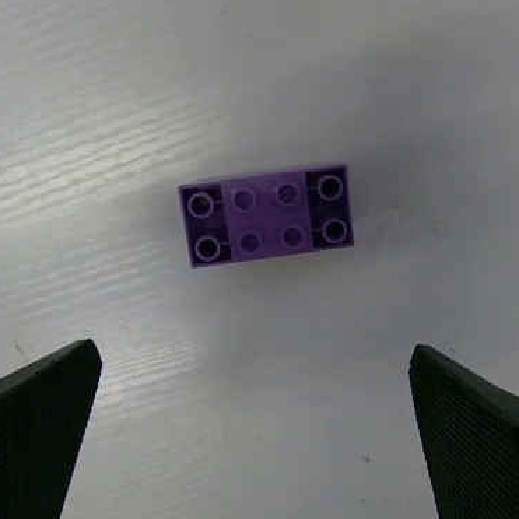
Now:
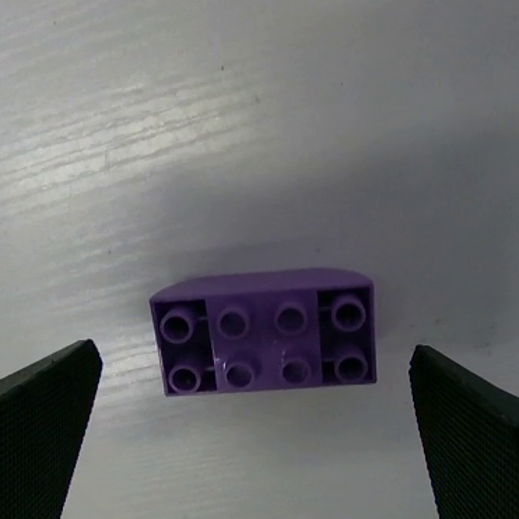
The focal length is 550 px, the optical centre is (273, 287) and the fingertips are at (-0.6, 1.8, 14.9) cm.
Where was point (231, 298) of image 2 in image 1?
[241, 181]
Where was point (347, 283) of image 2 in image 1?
[327, 166]
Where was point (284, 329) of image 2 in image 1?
[282, 201]
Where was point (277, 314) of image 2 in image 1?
[277, 190]
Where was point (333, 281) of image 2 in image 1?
[316, 165]
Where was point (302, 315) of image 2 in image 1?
[296, 189]
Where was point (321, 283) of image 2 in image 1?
[307, 167]
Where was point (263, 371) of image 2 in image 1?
[268, 237]
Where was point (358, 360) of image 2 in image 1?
[340, 224]
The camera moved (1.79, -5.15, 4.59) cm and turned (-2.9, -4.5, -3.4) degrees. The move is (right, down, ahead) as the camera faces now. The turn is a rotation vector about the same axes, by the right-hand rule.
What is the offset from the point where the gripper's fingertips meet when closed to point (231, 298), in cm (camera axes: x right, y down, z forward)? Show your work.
Same point in image 1: (241, 181)
Lens distortion: small
With the camera's turn undone = (241, 181) rotated by (2.9, 4.5, 3.4) degrees = (291, 151)
Disparity in y = 151 - 298 = -147 px
Pixels from centre = 151 - 287 = -136 px
Depth = (focal length · move down - pixels from centre · move ahead) / disparity = (550 · (-5.15) - (-136) · 4.59) / (-147) = (-2832.5 - (-624.24)) / (-147) = -2208.26 / (-147) = 15.0 cm
Right of the camera = (x - centre x) · depth / focal length = (231 - 273) · 15.0 / 550 = -1.1 cm
Down from the camera = (y - centre y) · depth / focal length = (298 - 287) · 15.0 / 550 = 0.3 cm
From the fingertips = (right, down, depth) - fingertips = (-1.1, 0.3, 15.0) - (-0.6, 1.8, 14.9) = (-0.5, -1.5, 0.1) cm
Between the fingers? maybe
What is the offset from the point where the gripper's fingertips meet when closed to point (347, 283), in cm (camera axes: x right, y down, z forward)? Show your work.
Same point in image 1: (327, 166)
Lens distortion: small
With the camera's turn undone = (327, 166) rotated by (2.9, 4.5, 3.4) degrees = (380, 140)
Disparity in y = 140 - 283 = -143 px
Pixels from centre = 140 - 287 = -147 px
Depth = (focal length · move down - pixels from centre · move ahead) / disparity = (550 · (-5.15) - (-147) · 4.59) / (-143) = (-2832.5 - (-674.73)) / (-143) = -2157.77 / (-143) = 15.1 cm
Right of the camera = (x - centre x) · depth / focal length = (347 - 273) · 15.1 / 550 = 2.0 cm
Down from the camera = (y - centre y) · depth / focal length = (283 - 287) · 15.1 / 550 = -0.1 cm
From the fingertips = (right, down, depth) - fingertips = (2.0, -0.1, 15.1) - (-0.6, 1.8, 14.9) = (2.6, -1.9, 0.2) cm
Between the fingers? no
